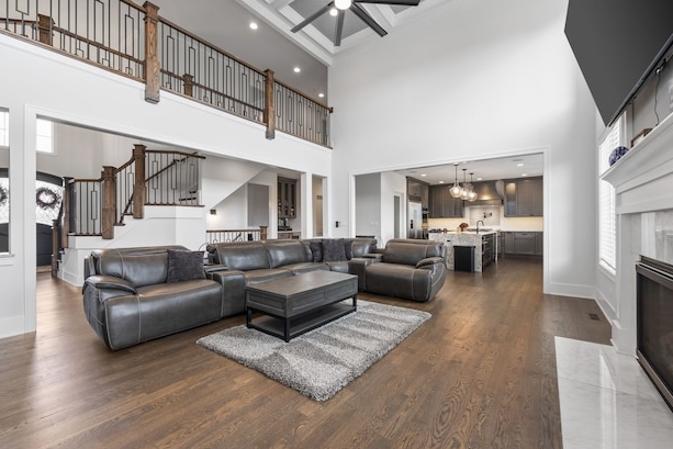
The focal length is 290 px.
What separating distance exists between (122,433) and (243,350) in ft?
3.32

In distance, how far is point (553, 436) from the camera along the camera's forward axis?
149cm

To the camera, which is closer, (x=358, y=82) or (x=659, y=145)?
(x=659, y=145)

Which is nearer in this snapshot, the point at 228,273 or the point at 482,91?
the point at 228,273

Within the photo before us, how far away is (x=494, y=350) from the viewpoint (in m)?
2.49

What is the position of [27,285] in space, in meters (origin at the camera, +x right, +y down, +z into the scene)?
(-3.15, 0.63, 3.03)

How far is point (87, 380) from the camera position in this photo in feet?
6.85

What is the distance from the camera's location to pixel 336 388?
6.30 ft

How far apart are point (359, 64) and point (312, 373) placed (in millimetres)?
6759

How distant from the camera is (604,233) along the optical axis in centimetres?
375

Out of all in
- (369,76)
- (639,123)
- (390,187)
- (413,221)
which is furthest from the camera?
(413,221)

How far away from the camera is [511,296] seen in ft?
14.0

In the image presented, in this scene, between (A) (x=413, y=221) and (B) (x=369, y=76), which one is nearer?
(B) (x=369, y=76)

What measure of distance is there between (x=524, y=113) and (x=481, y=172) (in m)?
3.89

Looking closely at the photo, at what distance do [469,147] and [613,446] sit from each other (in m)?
4.68

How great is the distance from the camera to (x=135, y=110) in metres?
3.86

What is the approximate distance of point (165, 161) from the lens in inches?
282

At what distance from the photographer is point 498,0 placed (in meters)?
5.01

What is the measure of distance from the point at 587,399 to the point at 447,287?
10.6 ft

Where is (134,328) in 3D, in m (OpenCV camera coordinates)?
(-1.78, 0.92, 2.61)

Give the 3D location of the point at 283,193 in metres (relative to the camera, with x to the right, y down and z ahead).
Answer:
(-1.71, -1.00, 9.65)

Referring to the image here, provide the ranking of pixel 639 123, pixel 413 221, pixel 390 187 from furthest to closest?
pixel 413 221, pixel 390 187, pixel 639 123

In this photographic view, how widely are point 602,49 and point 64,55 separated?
5.31m
